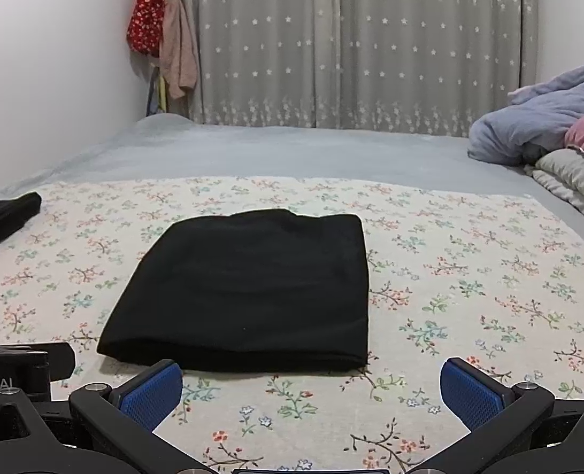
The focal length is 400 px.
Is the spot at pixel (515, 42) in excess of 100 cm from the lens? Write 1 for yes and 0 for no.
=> 1
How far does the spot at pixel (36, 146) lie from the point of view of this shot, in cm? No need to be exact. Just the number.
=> 162
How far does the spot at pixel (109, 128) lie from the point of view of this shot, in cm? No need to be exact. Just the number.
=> 214
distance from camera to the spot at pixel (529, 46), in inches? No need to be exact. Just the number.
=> 72
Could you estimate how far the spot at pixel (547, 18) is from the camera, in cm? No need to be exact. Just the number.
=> 166
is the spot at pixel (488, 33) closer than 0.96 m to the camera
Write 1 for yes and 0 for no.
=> 0
